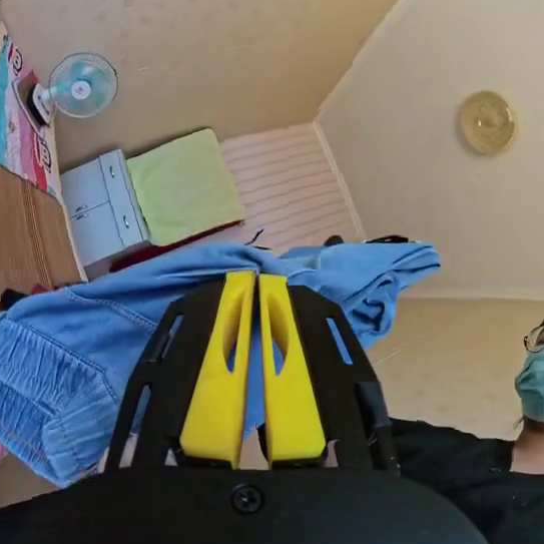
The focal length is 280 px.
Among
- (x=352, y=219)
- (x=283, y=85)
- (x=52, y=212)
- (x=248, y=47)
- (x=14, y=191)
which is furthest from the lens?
(x=352, y=219)

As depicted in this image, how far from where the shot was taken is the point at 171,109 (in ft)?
6.548

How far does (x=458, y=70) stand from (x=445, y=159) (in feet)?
2.461

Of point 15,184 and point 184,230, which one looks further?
point 184,230

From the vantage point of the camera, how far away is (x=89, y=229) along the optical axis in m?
2.037

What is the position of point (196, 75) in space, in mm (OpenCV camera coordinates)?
(-528, -1420, 1721)

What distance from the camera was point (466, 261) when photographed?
7.419 feet

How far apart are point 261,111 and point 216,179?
0.865m

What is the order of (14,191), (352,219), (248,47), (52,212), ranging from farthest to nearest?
(352,219) → (248,47) → (52,212) → (14,191)

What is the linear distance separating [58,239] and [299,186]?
2637 millimetres

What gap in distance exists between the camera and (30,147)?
0.913 meters

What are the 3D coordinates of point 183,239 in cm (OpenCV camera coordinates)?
(-81.8, -30.0, 255.1)

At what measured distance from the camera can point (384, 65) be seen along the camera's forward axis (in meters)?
1.976

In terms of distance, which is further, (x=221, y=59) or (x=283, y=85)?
(x=283, y=85)

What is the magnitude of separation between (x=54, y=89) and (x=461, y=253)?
10.466 feet

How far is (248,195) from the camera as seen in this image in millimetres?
2975

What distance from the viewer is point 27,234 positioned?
31.35 inches

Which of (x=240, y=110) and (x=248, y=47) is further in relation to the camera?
(x=240, y=110)

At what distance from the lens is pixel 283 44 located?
1.691m

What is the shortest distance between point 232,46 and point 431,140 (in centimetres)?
172.8

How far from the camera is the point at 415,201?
2.555 meters

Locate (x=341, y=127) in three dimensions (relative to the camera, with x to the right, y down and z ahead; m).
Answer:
(0.792, -1.632, 2.936)

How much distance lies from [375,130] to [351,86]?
0.509m
